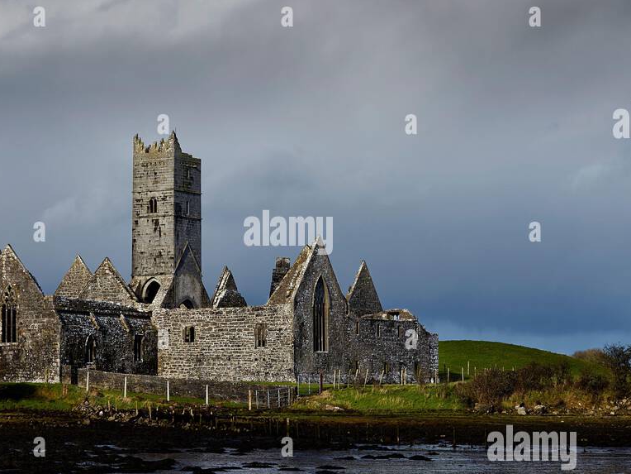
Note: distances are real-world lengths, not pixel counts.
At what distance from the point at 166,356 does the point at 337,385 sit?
14457mm

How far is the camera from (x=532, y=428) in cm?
4932

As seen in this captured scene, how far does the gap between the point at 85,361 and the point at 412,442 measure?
30860 mm

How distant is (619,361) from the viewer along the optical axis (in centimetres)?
6104

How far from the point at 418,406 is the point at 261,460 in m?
26.4

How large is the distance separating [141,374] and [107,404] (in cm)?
1276

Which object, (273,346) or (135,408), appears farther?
(273,346)

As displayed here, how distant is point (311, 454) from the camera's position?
130 ft

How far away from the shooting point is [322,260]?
7477 centimetres

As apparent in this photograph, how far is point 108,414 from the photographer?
2253 inches

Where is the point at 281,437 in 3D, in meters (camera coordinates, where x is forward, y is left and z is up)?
(47.69, 1.43, -8.34)

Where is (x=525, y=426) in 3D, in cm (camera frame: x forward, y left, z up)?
(5022, -918, -827)

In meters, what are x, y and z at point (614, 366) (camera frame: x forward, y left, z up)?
(61.15, -15.87, -6.84)

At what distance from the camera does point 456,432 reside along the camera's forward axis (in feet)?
160

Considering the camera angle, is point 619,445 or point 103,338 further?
point 103,338

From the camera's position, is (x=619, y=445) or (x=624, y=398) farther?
(x=624, y=398)

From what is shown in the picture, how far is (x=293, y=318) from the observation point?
232 feet

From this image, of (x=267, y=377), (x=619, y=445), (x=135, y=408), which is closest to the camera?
(x=619, y=445)

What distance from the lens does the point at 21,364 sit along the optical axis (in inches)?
2727

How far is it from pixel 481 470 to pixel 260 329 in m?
39.1

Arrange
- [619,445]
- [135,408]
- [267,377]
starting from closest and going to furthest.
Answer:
[619,445]
[135,408]
[267,377]

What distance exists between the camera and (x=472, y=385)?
62755 millimetres

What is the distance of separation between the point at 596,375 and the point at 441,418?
11.5 meters
